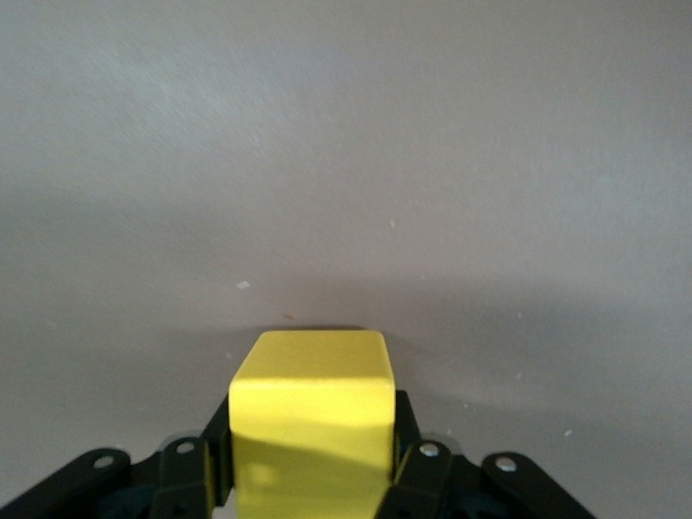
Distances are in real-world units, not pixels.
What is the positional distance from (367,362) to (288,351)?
2.9 cm

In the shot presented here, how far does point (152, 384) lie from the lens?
18.1 centimetres

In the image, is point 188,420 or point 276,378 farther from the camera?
point 188,420

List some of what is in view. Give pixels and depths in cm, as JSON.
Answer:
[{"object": "yellow block", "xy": [311, 415], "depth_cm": 12.6}]

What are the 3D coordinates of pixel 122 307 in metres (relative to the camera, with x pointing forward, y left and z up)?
(0.176, 0.096, -0.020)

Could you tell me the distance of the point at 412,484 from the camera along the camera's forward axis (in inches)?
3.83

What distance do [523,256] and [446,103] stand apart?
70mm

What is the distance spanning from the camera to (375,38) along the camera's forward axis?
0.528 feet

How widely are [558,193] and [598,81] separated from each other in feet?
0.148

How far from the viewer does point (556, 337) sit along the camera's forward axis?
17.7cm

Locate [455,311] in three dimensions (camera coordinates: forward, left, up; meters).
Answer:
(0.176, -0.045, -0.021)

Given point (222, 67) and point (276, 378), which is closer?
point (276, 378)

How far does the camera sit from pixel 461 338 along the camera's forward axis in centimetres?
17.7

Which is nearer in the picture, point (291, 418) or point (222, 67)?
point (291, 418)

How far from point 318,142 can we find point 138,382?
0.421 feet

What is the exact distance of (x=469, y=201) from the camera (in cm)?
16.9

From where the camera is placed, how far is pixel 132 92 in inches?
6.46

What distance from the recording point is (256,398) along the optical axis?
0.125m
